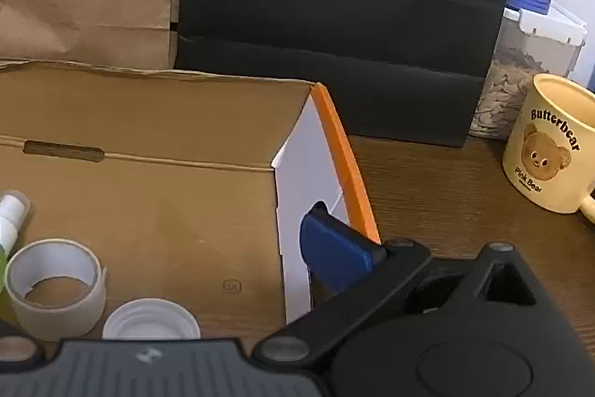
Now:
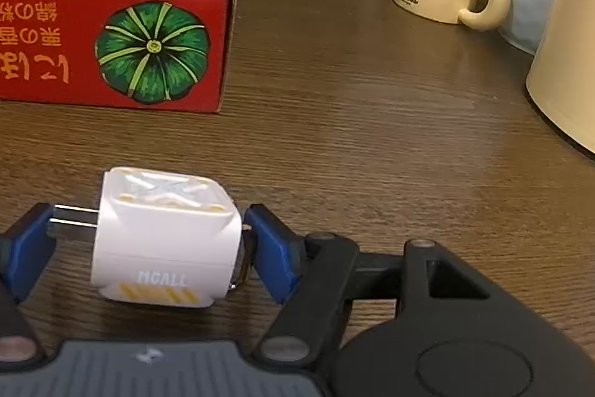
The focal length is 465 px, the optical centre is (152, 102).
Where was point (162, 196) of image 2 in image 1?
out of view
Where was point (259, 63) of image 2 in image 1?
hidden
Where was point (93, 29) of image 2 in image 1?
out of view
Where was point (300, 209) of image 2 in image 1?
out of view
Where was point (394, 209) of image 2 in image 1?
out of view
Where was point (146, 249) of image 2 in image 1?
out of view
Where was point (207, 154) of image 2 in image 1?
out of view
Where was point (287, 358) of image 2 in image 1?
on the gripper
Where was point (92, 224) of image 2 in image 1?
out of view
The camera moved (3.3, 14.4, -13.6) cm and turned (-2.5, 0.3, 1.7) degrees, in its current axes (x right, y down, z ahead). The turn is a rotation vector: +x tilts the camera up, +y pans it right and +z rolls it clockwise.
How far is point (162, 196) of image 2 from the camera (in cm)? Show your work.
Match in image 1: out of view, so can't triangulate
Estimated depth ≈ 12.5 cm
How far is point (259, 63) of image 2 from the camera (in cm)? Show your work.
Match in image 1: hidden, so can't triangulate
Estimated depth ≈ 31.0 cm
